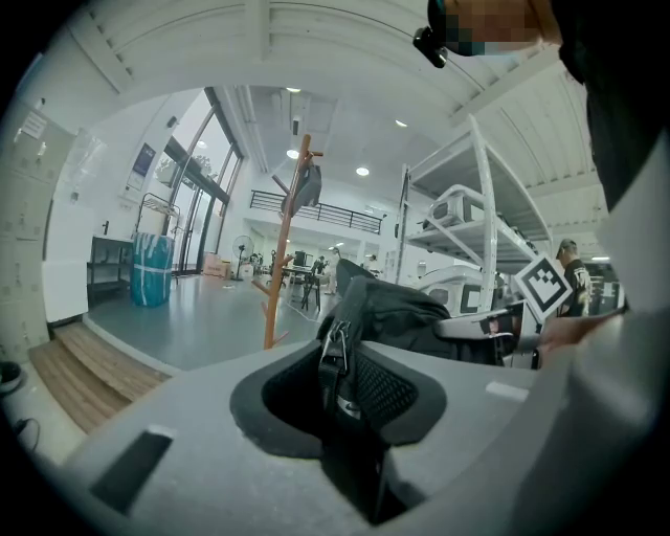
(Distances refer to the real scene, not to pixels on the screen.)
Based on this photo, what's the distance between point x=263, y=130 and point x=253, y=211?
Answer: 3.01 m
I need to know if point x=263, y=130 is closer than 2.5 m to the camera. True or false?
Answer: False
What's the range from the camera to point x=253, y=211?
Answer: 5.72 m
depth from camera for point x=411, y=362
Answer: 0.08 m
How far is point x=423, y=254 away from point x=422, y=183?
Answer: 4.33 m
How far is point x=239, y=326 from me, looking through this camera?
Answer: 1.72 m
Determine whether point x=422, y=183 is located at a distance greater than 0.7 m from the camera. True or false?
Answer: True
